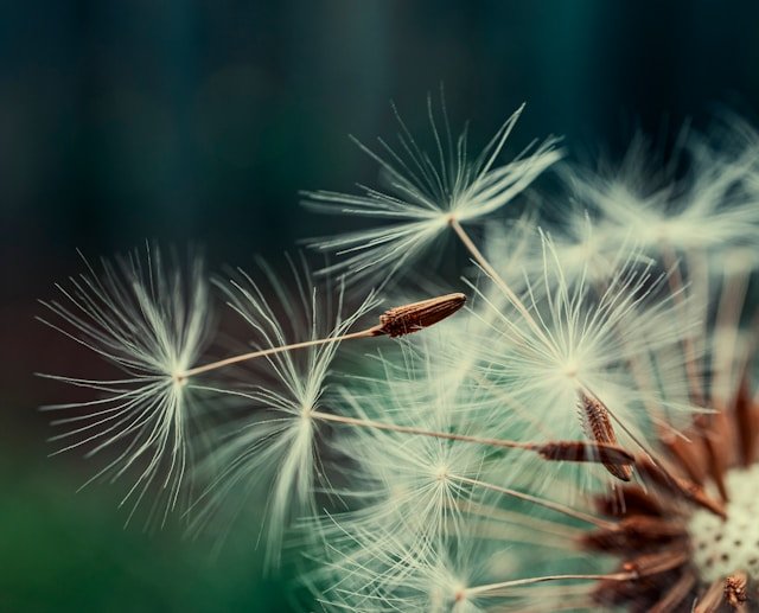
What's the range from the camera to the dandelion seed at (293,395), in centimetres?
6.3 cm.
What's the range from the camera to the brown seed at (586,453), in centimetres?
5.5 cm.
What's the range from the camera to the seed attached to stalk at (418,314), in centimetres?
5.6 cm.
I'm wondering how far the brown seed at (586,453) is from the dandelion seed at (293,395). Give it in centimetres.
1.4 cm.
